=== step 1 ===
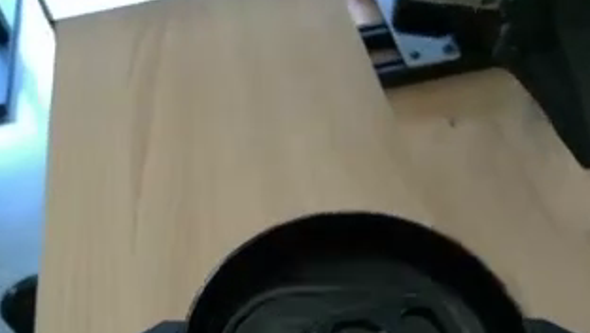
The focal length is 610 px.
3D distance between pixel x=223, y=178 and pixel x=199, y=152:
2.5 cm.
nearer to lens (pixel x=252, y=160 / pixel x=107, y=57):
Pixel x=252, y=160.
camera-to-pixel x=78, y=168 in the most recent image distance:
33.5 cm.
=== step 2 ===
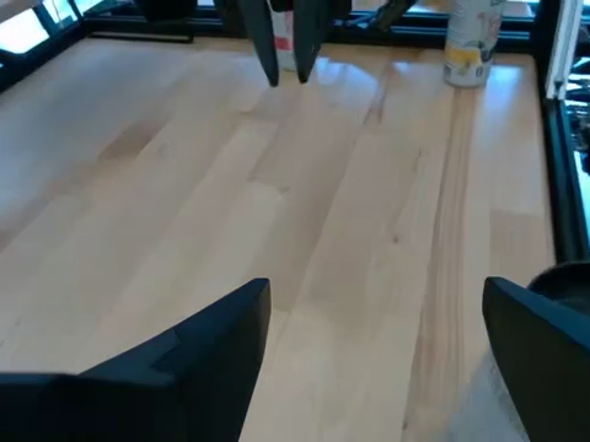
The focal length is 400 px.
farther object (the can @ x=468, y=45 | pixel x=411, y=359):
The can @ x=468, y=45.
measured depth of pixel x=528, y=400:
7.9 cm.
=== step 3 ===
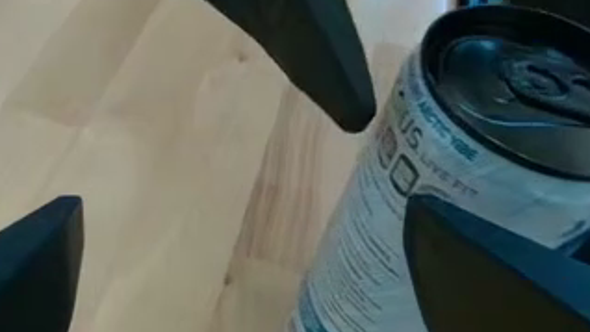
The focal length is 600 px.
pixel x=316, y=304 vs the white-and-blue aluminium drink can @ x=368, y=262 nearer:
The white-and-blue aluminium drink can @ x=368, y=262.
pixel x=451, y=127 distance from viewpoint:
14.2 cm.
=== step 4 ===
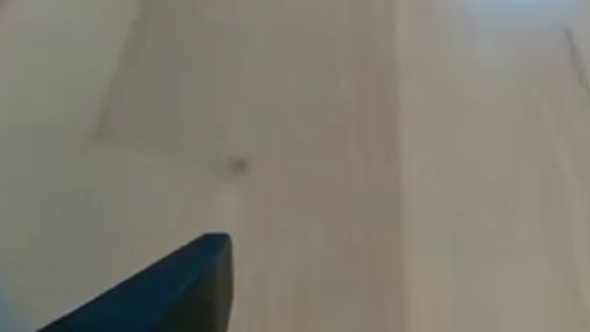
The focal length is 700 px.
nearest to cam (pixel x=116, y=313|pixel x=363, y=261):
Pixel x=116, y=313.
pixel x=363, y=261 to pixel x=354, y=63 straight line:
8.2 cm.
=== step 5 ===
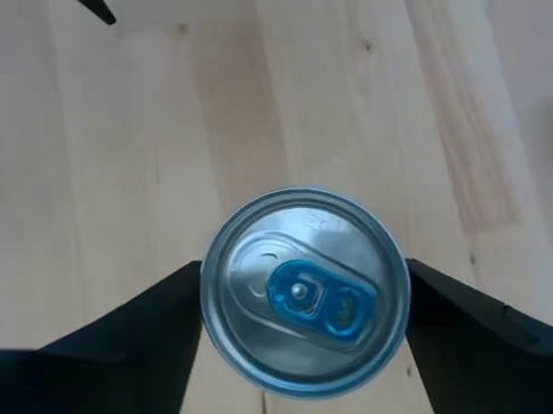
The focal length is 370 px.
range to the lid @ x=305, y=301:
8.8 cm.
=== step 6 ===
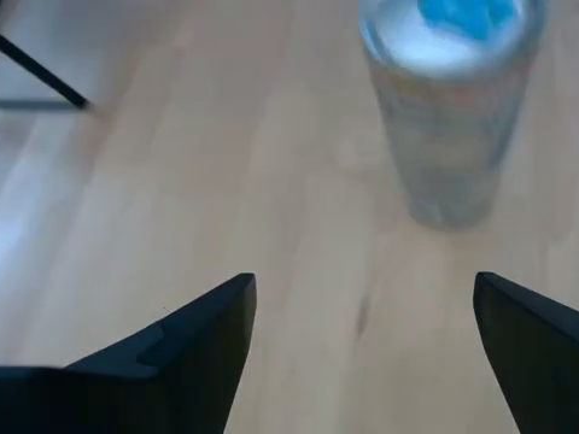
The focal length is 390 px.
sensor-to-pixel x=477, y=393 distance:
18.7 cm.
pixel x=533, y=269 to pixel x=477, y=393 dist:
7.1 cm.
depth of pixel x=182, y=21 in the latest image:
36.3 cm.
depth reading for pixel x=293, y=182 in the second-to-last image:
23.4 cm.
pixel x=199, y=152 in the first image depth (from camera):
33.7 cm.
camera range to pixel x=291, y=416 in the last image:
21.5 cm.
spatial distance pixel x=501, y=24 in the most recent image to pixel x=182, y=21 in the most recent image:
32.1 cm.
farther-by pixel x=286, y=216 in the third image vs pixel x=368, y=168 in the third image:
13.1 cm.
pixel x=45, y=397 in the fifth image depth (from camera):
4.1 cm.
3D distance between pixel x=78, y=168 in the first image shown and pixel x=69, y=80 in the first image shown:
7.9 cm.
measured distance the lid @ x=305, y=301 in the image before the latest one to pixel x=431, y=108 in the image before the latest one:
19.2 cm.
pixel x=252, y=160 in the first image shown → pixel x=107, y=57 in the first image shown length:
13.6 cm.
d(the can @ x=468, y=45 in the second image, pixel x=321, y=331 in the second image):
36.2 cm.
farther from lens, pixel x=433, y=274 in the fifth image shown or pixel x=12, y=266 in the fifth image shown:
Pixel x=12, y=266 in the fifth image shown.
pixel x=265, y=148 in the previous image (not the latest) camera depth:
23.7 cm.
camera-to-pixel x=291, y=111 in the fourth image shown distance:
23.2 cm.
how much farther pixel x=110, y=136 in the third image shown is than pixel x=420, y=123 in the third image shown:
15.8 cm.
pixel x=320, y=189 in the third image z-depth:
31.8 cm.
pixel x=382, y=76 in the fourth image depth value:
24.4 cm.
